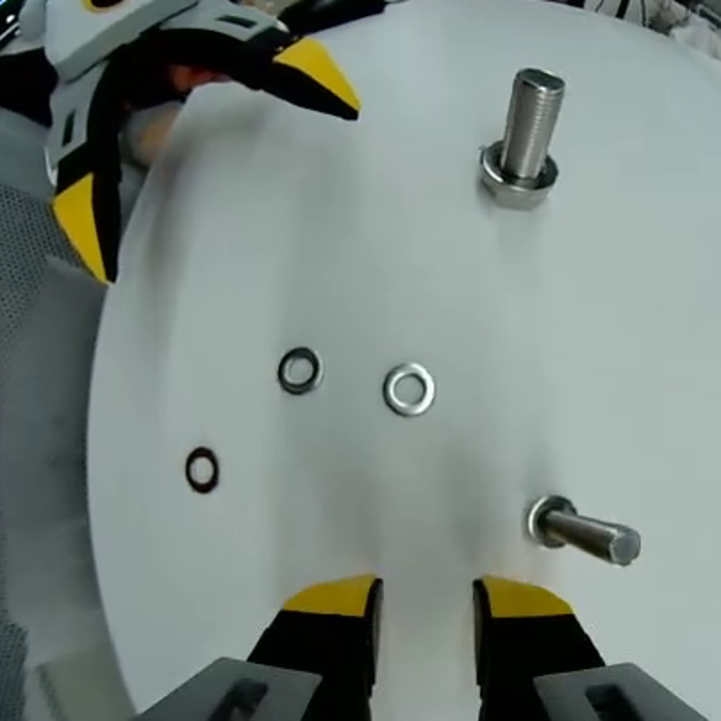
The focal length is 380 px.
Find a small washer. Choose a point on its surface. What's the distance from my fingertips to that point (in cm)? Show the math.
Where the fingertips would meet: at (423, 587), depth ≈ 12.5 cm
Small washer: at (407, 407), depth ≈ 13.8 cm
Ahead = object depth - fingertip depth = 13.8 - 12.5 = 1.3 cm
Right of the fingertips ≈ -0.6 cm
Down from the fingertips ≈ -6.4 cm
Distance = √(ahead² + right² + down²) = √(1.3² + (-0.6)² + (-6.4)²) = 6.6 cm
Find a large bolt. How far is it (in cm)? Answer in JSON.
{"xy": [518, 170], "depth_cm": 13.2}
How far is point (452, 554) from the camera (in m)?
0.129
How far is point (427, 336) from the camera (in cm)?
14.3
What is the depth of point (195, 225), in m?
0.161
